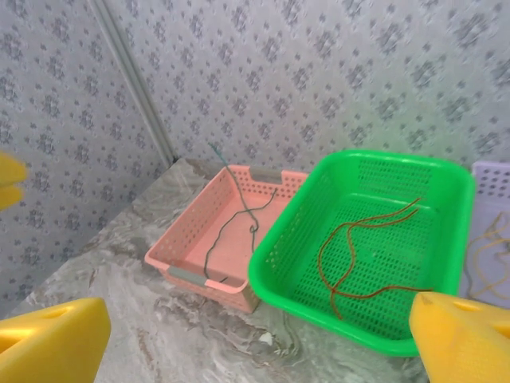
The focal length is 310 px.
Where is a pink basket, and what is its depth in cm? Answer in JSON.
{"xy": [179, 251], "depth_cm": 61.6}
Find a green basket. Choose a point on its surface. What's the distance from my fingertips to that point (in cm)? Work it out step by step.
Where the fingertips would meet: at (259, 309), depth ≈ 9.3 cm
Green basket: at (355, 185), depth ≈ 65.3 cm
Forward = object depth − fingertip depth = 65.3 − 9.3 = 56.0 cm
Right of the fingertips ≈ 20.6 cm
Down from the fingertips ≈ -4.9 cm
Straight-line distance = √(forward² + right² + down²) = √(56.0² + 20.6² + (-4.9)²) = 59.9 cm
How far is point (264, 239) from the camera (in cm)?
49.6
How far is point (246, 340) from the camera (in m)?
0.476
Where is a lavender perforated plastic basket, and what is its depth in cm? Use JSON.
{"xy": [491, 175], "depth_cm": 54.2}
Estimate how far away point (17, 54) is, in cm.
64.0
